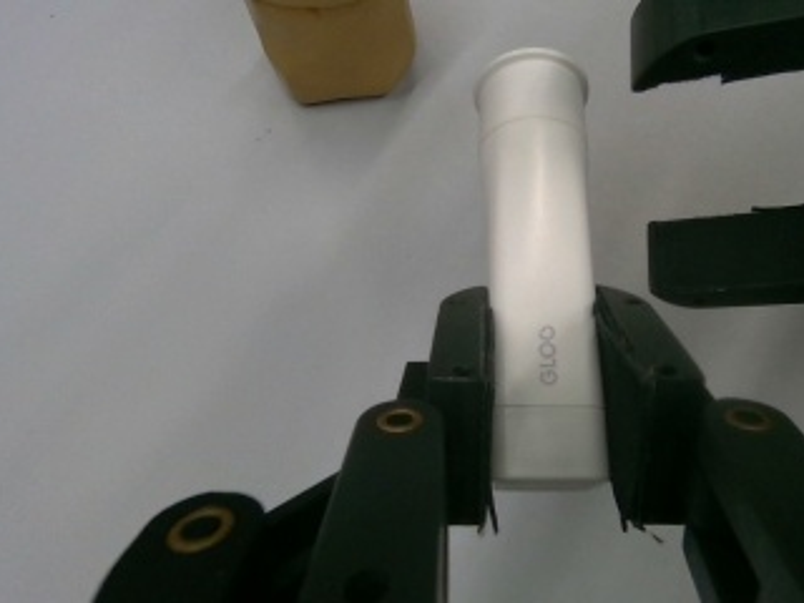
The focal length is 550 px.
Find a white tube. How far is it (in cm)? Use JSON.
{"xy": [551, 456], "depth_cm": 7.9}
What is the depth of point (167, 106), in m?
0.250
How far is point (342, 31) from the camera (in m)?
0.211
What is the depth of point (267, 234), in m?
0.229
